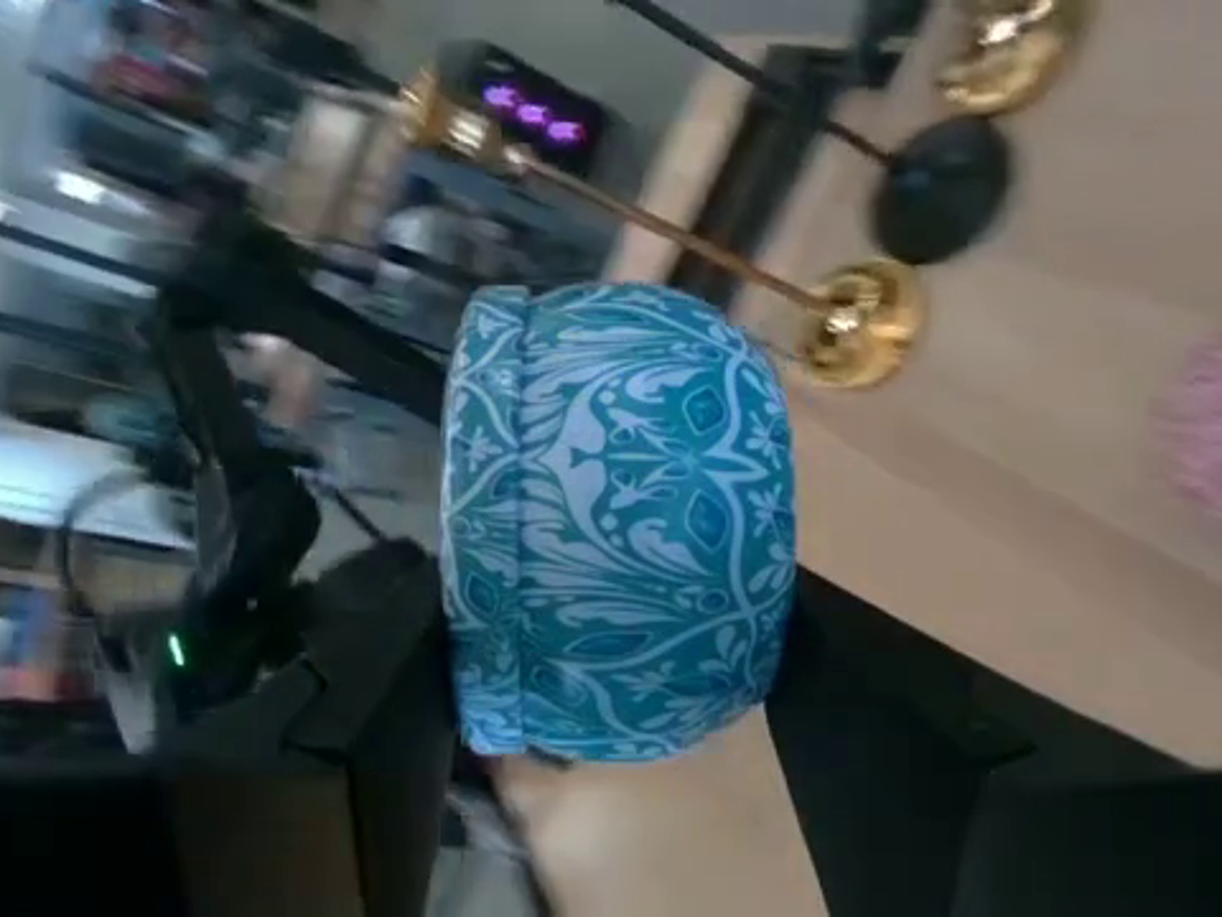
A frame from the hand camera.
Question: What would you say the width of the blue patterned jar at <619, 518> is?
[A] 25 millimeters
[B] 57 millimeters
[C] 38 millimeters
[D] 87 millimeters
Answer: [C] 38 millimeters

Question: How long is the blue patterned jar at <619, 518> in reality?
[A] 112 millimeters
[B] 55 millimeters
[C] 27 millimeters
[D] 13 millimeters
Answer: [B] 55 millimeters

